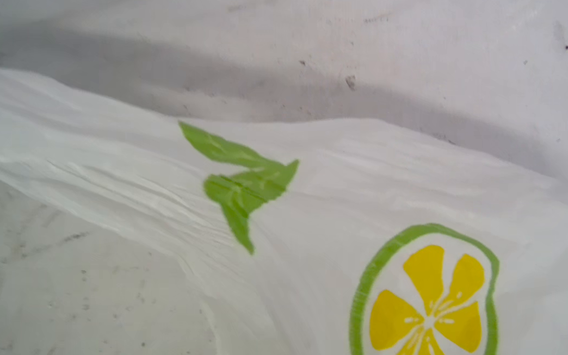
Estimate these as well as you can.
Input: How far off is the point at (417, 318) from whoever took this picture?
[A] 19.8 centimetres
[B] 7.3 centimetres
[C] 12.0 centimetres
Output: A
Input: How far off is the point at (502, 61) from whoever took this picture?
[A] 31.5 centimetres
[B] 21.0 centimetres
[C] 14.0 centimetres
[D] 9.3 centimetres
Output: A
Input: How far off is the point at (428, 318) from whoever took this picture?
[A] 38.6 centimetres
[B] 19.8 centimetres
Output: B
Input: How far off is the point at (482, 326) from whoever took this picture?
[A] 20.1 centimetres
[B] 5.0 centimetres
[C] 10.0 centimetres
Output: A
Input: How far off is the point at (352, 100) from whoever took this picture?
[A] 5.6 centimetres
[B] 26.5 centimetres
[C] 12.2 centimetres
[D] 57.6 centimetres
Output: B
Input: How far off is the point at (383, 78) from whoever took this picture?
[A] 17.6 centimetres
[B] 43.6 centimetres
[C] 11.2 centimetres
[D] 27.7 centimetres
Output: D
